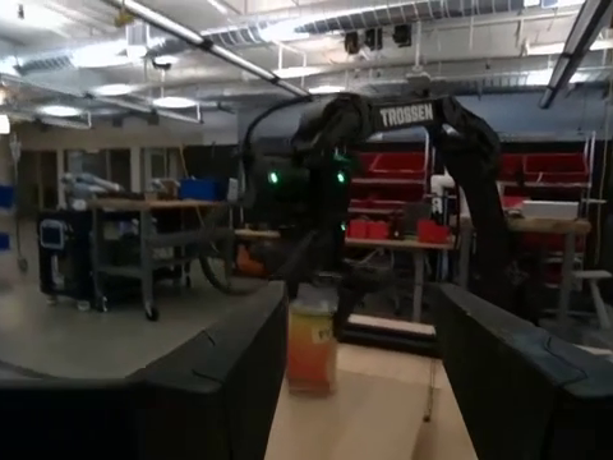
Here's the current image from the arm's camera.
<question>Camera-wise, the surface at (118,128) or the surface at (491,290), which is closer? Tell me briefly.</question>
<answer>The surface at (491,290).</answer>
<question>How much distance separates the camera from the surface at (605,307)? A rough figure will do. Answer in a sentence.</question>
<answer>It's 2.7 m away.</answer>
<question>The surface at (201,147) closer than the surface at (8,300)? Reply YES or NO.</question>
<answer>NO</answer>
<question>What's the depth to the surface at (106,92)? A rough figure will do. Answer in a sentence.</question>
<answer>It's 5.4 m away.</answer>
<question>distance camera the surface at (10,164)
A rough figure will do. Answer in a sentence.</question>
<answer>I'd estimate 5.3 m.</answer>
